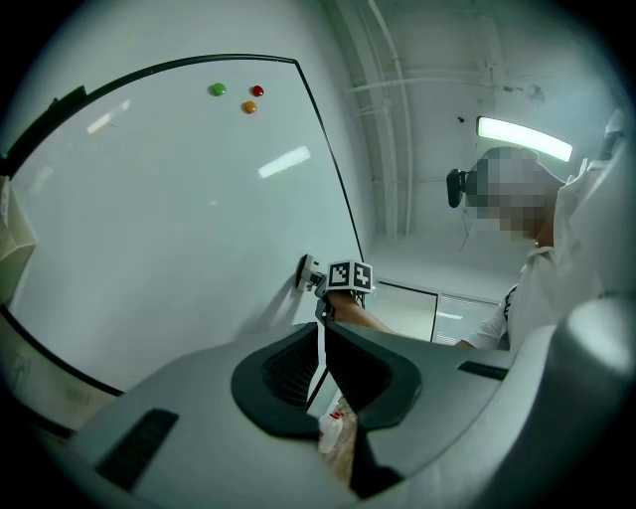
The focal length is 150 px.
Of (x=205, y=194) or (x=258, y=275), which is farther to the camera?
(x=258, y=275)

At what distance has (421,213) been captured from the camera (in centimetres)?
225.9

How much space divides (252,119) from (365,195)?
6.737 ft

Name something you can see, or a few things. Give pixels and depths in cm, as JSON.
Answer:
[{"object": "eraser", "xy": [307, 271], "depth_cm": 41.6}]

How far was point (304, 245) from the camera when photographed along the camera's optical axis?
0.47m

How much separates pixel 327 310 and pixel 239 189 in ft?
1.09

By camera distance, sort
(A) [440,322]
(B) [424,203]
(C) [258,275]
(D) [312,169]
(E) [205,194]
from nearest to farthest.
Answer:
(E) [205,194] → (C) [258,275] → (D) [312,169] → (A) [440,322] → (B) [424,203]

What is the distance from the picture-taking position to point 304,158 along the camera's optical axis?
408mm

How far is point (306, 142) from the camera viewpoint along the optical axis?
0.40 meters

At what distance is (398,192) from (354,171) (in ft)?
3.30

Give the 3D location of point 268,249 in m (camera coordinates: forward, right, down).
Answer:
(0.355, -0.125, -0.010)

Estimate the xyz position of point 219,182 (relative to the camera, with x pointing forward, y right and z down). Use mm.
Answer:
(235, -189, -133)

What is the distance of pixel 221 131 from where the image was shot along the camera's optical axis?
8.25 inches

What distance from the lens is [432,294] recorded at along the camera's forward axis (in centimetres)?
205.7

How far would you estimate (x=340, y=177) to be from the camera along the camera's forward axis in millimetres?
598

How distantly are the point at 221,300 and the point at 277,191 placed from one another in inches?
11.13

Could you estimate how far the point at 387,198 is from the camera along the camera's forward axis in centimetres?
216.8

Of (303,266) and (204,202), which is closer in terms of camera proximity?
(204,202)
